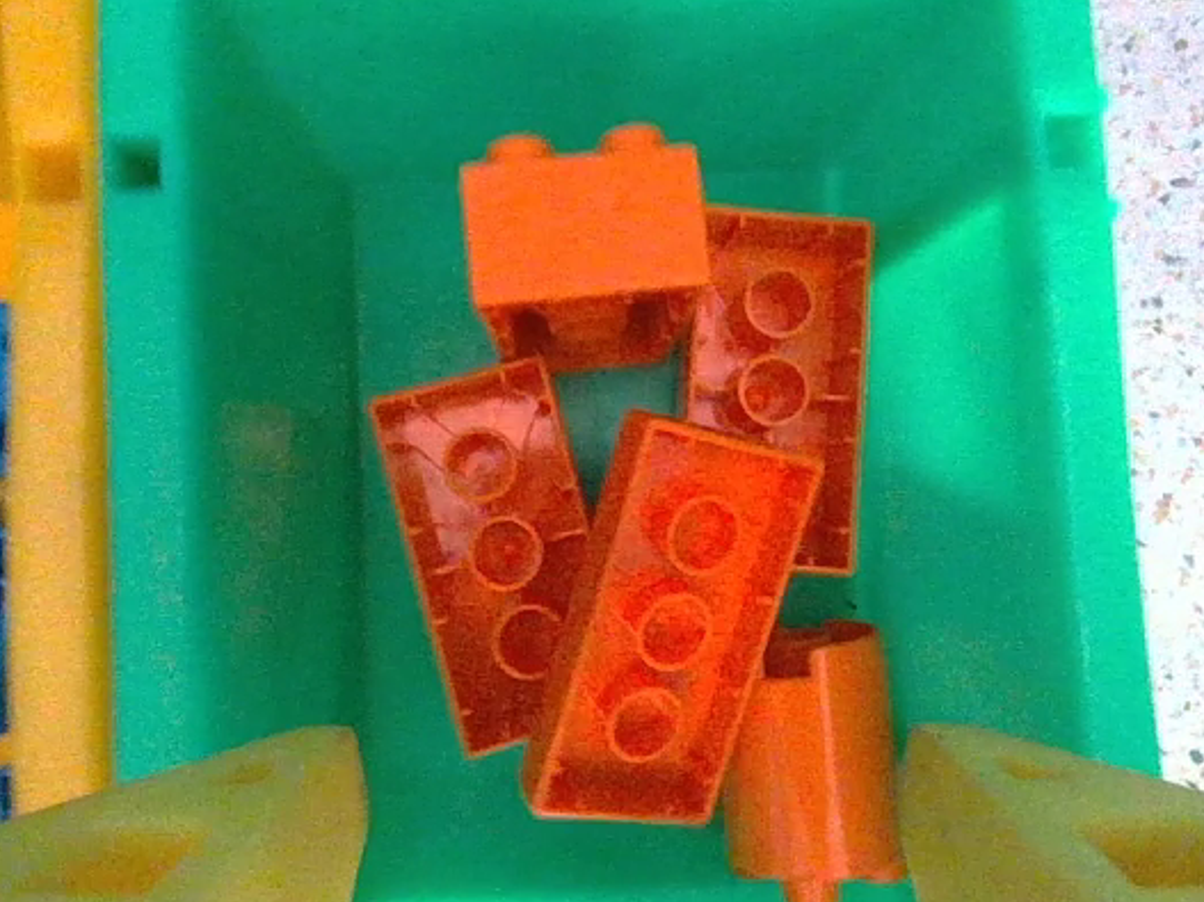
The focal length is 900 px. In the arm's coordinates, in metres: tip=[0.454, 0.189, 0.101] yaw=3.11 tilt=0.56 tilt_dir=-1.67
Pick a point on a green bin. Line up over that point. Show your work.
Green bin: at (229, 341)
Spot straight below the gripper: (615, 690)
Offset right in the image ≈ -0.050 m
Offset up in the image ≈ 0.049 m
Image right, in the arm's axes = (cos(yaw), sin(yaw)) = (cos(3.11), sin(3.11)) = (-1.000, 0.032)
Image up, in the arm's axes = (-sin(yaw), cos(yaw)) = (-0.032, -1.000)
Move = offset right · image right + offset up · image up = -0.050 · (-1.000, 0.032) + 0.049 · (-0.032, -1.000) = (0.048, -0.051) m
Target = tip + move = (0.454, 0.189) + (0.048, -0.051) = (0.502, 0.138) m
Distance to move = √(0.048² + (-0.051)²) = 0.070 m
Lined up to begin with (within 0.02 m)? 0.070 ≥ 0.02, so no
